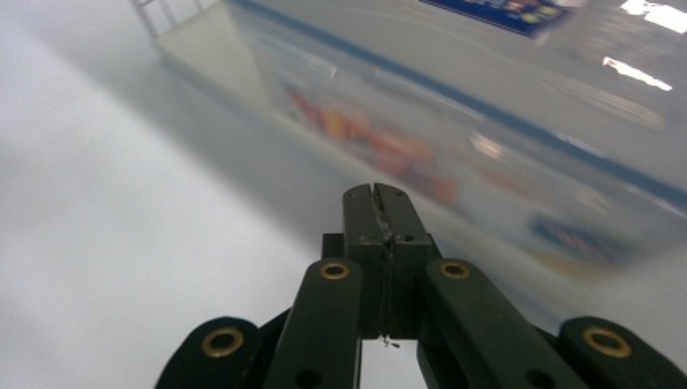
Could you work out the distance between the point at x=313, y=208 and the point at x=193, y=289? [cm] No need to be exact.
roughly 7 centimeters
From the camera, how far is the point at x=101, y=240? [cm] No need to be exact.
It's roughly 18 centimeters from the lens.
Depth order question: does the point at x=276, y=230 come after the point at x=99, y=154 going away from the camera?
No
